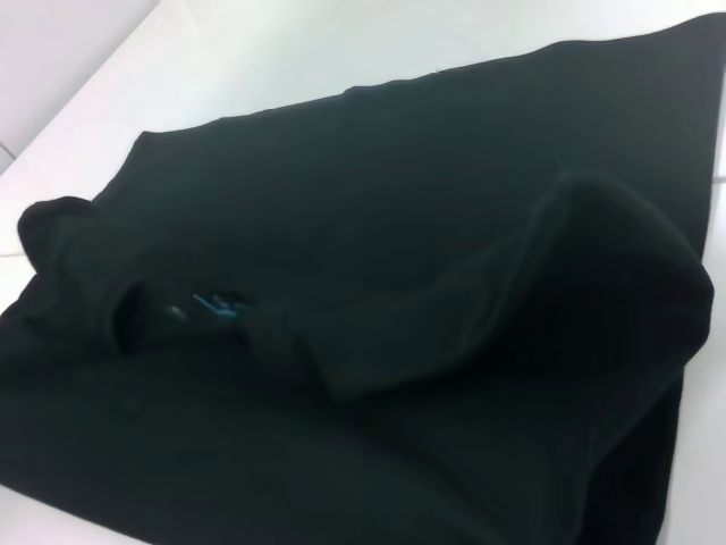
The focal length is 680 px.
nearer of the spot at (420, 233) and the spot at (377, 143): the spot at (420, 233)
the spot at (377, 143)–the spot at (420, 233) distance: 5 inches
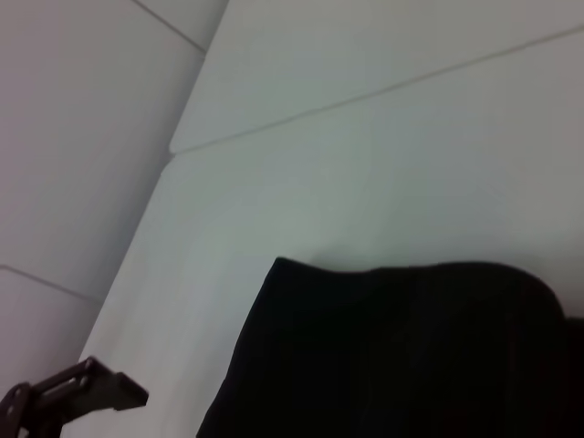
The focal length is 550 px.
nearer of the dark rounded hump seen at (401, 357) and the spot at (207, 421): the dark rounded hump seen at (401, 357)
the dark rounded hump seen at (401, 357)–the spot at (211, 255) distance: 13 inches
